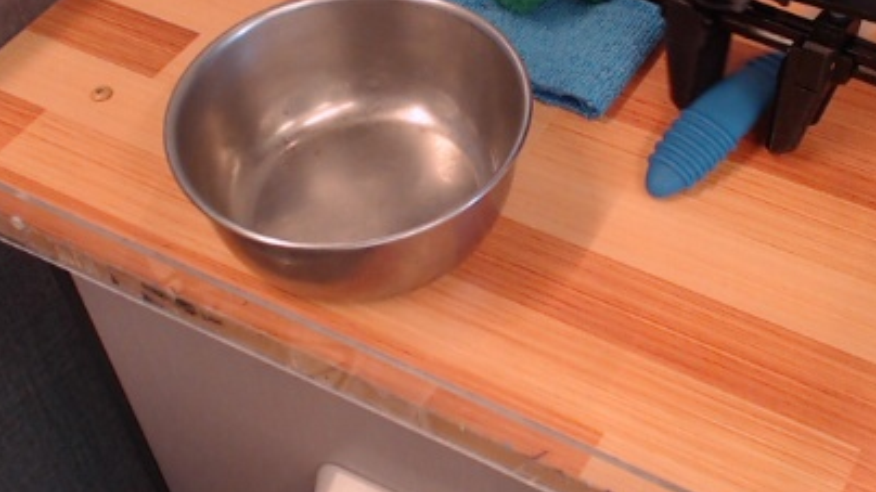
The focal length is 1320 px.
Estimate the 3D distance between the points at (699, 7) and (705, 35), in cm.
1.7
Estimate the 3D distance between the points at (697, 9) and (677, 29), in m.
0.012
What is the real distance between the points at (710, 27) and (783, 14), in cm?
2.8
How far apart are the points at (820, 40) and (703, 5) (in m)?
0.044
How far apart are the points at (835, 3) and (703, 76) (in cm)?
7.0
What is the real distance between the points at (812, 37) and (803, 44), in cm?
0.6
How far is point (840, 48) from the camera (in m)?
0.437
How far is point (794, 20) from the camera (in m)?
0.456
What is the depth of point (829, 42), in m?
0.440
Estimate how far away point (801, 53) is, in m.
0.442
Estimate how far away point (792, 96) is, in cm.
45.3
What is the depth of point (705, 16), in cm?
46.1
